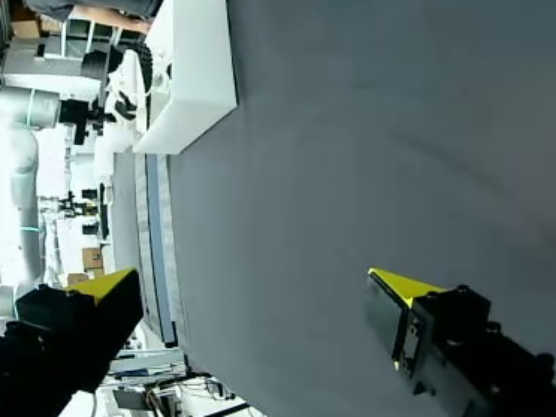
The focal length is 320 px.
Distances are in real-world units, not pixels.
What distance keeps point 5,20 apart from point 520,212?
18.433ft

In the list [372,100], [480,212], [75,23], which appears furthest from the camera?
[75,23]

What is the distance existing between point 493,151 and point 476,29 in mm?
124

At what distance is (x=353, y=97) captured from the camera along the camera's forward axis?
37.7 cm

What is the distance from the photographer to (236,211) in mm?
636

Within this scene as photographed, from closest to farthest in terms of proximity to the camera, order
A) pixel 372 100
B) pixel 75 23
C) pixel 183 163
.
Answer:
1. pixel 372 100
2. pixel 183 163
3. pixel 75 23

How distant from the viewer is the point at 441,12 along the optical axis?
0.256 metres

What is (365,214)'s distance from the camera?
1.248 ft

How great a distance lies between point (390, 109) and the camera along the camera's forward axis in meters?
0.334

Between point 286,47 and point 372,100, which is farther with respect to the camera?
point 286,47

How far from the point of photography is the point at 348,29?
1.188 feet

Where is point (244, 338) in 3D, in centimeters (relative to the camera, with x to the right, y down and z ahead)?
(-6.8, 28.9, 64.9)

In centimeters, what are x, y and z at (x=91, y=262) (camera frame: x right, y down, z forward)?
(-262.4, 86.5, 390.3)

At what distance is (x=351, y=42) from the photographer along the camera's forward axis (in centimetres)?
36.4

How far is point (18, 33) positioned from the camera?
9.621ft

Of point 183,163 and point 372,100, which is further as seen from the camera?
point 183,163

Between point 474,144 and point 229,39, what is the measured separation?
0.564 m

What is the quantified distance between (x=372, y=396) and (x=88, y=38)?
505.4 centimetres

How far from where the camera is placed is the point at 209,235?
752 millimetres

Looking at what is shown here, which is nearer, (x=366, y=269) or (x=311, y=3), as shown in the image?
(x=366, y=269)

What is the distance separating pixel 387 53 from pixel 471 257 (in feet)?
0.814

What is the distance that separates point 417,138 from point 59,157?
4.924 metres

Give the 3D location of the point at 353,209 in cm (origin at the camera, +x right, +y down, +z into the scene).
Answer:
(9.6, 0.3, 39.5)
